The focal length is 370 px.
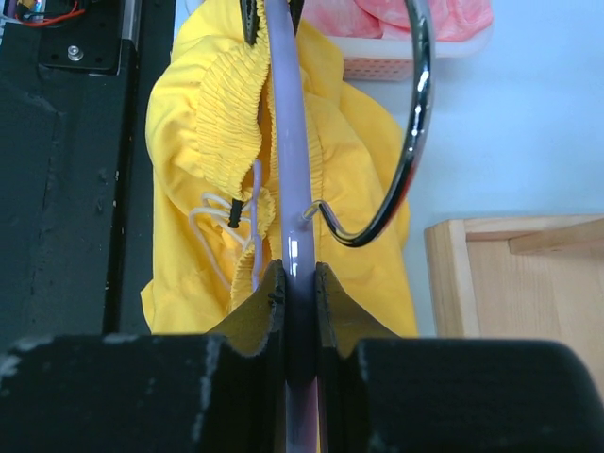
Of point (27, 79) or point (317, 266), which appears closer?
point (317, 266)

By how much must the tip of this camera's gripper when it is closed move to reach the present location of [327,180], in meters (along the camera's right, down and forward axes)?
(0.017, -0.054, 0.139)

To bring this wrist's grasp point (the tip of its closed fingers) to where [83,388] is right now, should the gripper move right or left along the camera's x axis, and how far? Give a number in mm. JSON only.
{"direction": "left", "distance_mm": 18}

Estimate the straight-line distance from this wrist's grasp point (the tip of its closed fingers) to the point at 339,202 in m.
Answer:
0.148

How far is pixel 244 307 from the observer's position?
0.323 ft

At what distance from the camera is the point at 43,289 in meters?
0.321

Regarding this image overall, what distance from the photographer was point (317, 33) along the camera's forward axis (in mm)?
278

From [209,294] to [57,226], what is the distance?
0.172 meters

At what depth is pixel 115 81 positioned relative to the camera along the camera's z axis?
369mm

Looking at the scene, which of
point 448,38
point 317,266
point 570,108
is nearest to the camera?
point 317,266

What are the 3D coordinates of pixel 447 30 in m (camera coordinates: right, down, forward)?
(0.124, -0.174, 0.321)

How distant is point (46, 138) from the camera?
34.6 cm

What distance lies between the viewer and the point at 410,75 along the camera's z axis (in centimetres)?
40.3

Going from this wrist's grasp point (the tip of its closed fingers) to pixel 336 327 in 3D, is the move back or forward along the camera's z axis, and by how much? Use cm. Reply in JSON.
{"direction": "back", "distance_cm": 6.5}

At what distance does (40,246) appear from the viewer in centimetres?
32.7

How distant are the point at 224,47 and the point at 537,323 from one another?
0.394m

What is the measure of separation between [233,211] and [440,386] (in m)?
0.244

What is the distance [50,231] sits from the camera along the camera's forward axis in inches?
13.04

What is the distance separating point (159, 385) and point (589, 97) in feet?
1.950

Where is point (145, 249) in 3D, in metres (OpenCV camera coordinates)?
(-0.153, 0.020, 0.351)

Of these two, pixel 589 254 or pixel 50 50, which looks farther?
pixel 589 254

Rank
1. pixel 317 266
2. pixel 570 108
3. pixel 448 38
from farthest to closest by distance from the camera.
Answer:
1. pixel 570 108
2. pixel 448 38
3. pixel 317 266

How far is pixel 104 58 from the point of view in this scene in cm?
36.6

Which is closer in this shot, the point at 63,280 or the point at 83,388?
the point at 83,388

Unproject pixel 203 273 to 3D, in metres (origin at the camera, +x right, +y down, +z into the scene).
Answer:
(-0.080, 0.035, 0.287)

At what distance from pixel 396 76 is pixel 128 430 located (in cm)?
42.8

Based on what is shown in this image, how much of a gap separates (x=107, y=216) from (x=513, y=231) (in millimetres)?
386
